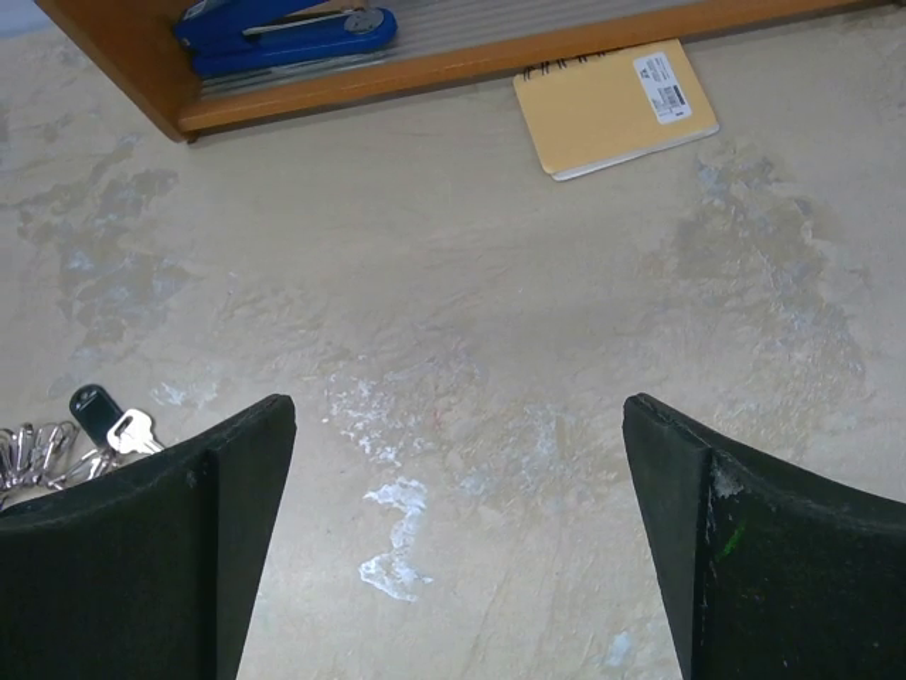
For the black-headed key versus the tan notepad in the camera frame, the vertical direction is down.
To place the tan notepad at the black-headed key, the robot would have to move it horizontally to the left in the image.
